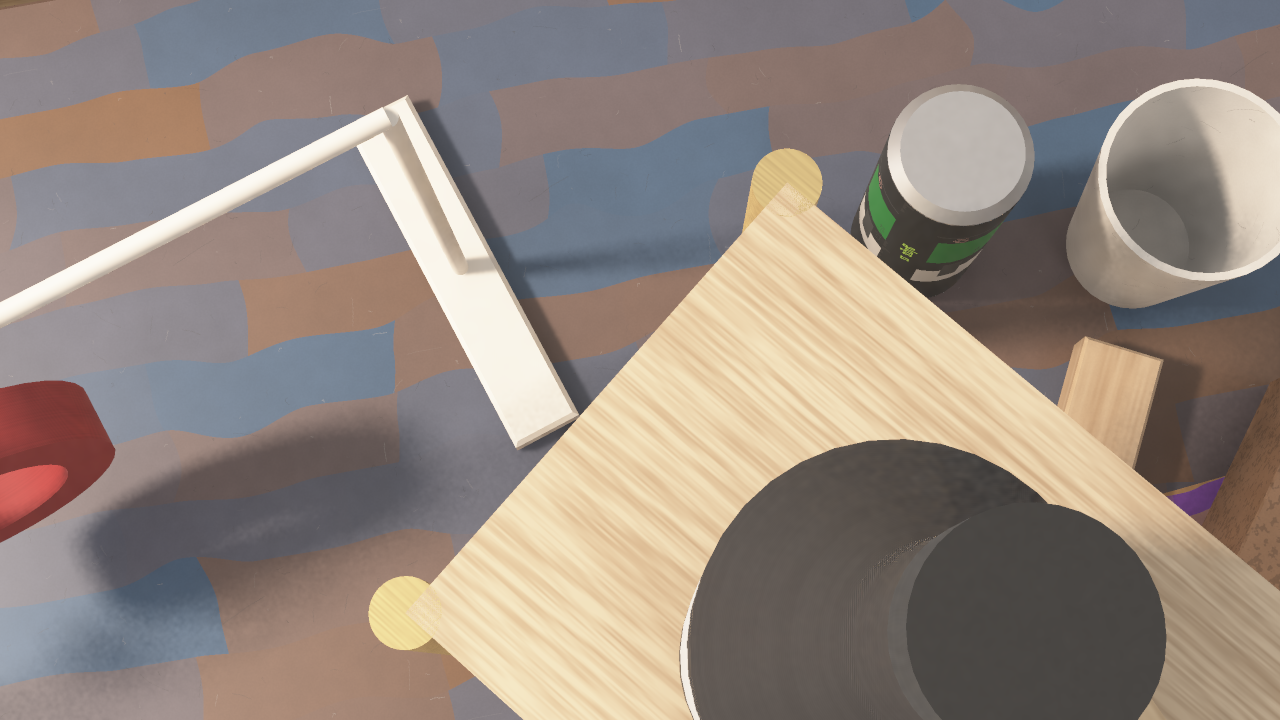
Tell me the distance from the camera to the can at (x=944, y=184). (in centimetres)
Depth: 62.6 cm.

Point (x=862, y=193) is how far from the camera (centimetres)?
Maybe 76.5 cm.

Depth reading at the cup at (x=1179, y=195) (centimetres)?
74.7 cm, roughly.

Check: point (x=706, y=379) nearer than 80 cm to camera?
Yes

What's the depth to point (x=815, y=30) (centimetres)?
About 77.8 cm.

